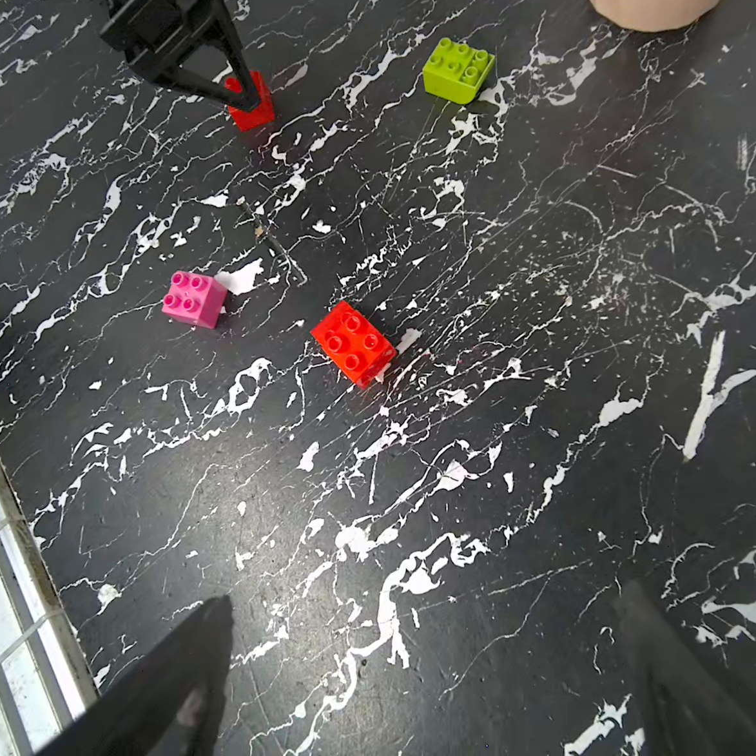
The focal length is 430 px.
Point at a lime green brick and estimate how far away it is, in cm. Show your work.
Location: (454, 72)
Edge pixels: (427, 61), (483, 81)
Apparent size = sqrt((483 - 427)**2 + (81 - 61)**2) = 59 px
Real size ~ 4.6 cm
Distance = focal length * real size / apparent size = 430 * 4.6 / 59 = 33.5 cm
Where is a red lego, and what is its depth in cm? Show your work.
Location: (359, 348)
Edge pixels: (335, 363), (371, 325)
Apparent size = sqrt((371 - 335)**2 + (363 - 325)**2) = 52 px
Real size ~ 3.1 cm
Distance = focal length * real size / apparent size = 430 * 3.1 / 52 = 25.6 cm
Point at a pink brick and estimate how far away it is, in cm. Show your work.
Location: (196, 295)
Edge pixels: (186, 323), (202, 275)
Apparent size = sqrt((202 - 186)**2 + (323 - 275)**2) = 51 px
Real size ~ 3.4 cm
Distance = focal length * real size / apparent size = 430 * 3.4 / 51 = 28.7 cm
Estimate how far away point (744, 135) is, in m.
0.313
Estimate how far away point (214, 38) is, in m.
0.280
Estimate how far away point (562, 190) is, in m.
0.320
